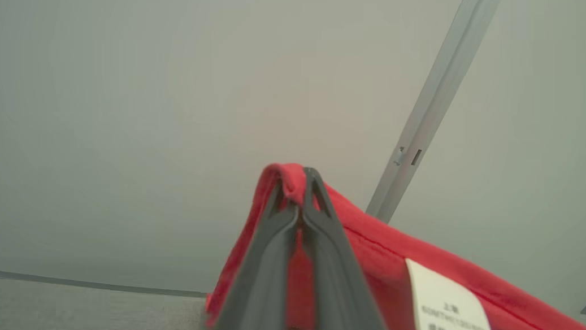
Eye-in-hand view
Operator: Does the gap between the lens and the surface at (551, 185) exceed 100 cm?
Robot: no
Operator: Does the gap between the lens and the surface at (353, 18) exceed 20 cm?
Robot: yes
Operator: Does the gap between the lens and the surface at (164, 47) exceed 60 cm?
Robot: no
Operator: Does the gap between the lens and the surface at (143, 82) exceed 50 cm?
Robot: no
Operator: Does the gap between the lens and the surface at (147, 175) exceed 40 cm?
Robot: yes
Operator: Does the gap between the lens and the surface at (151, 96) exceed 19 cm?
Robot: yes
